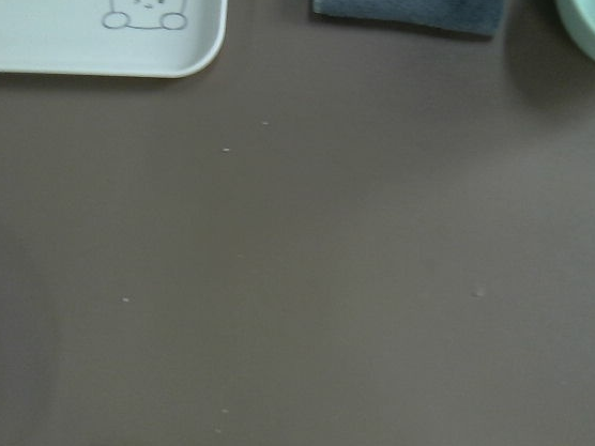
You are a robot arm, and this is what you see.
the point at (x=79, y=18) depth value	343 mm.
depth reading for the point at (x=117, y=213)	341 mm.
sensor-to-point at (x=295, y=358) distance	327 mm.
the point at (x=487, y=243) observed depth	317 mm.
